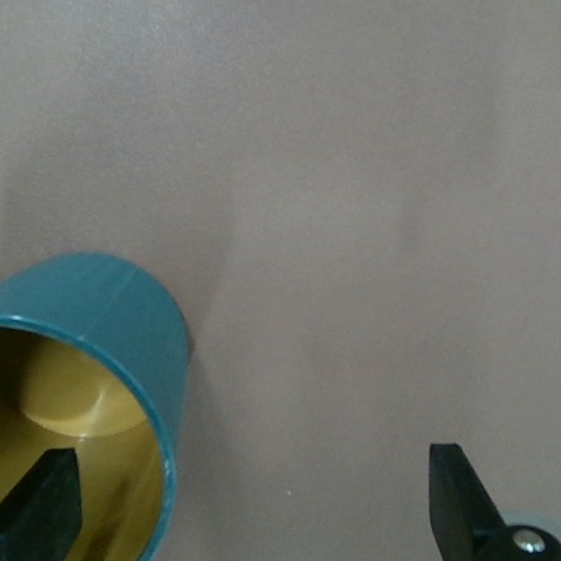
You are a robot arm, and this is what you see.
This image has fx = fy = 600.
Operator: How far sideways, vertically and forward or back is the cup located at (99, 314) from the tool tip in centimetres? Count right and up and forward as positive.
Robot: (-4.0, +4.1, -0.3)
